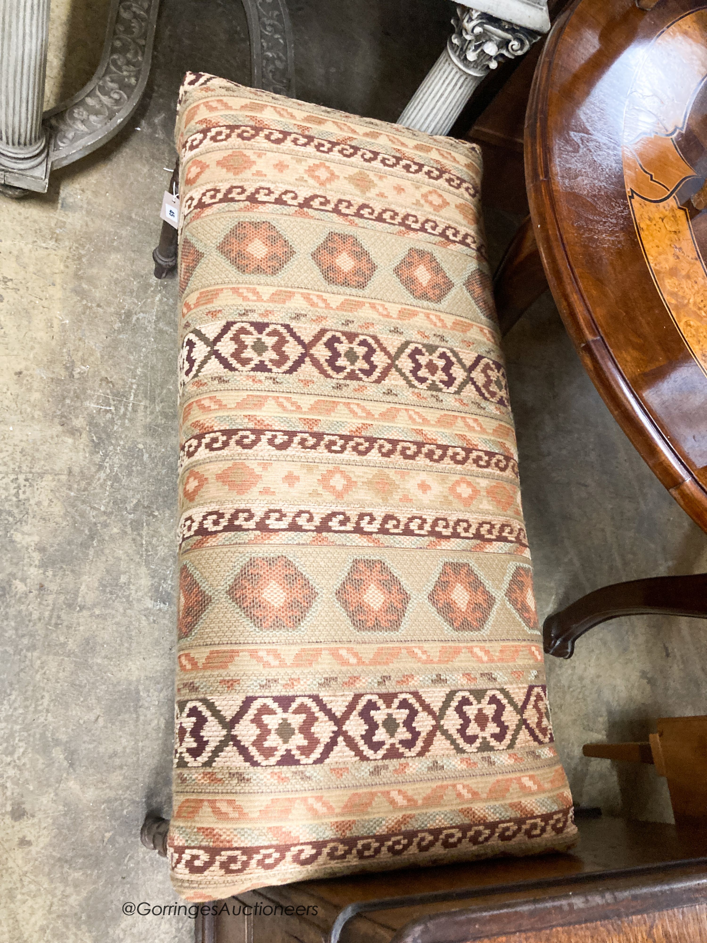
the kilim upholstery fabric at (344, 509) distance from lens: 1.1 meters.
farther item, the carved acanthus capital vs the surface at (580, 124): The carved acanthus capital.
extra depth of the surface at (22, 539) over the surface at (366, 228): 0.2 meters.
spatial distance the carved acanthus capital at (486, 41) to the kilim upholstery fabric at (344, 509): 0.8 meters.
